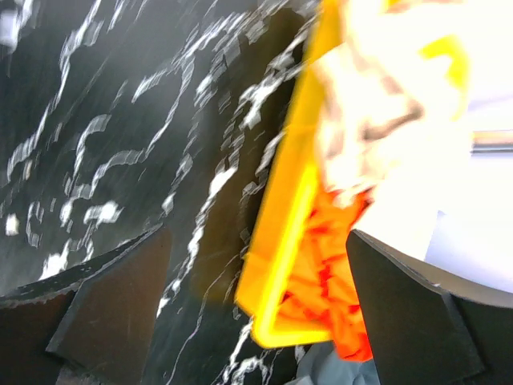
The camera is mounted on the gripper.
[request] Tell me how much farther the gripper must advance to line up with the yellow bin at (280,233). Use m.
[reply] Approx. 0.069 metres.
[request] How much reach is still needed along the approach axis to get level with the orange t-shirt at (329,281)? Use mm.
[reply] Approx. 54 millimetres.
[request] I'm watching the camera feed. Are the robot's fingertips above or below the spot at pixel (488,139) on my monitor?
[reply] Below.
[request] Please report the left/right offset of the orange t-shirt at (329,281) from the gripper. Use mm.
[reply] Right: 71 millimetres.
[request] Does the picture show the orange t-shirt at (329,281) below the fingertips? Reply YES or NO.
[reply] YES.
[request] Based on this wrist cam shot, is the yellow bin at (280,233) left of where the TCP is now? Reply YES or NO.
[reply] NO.
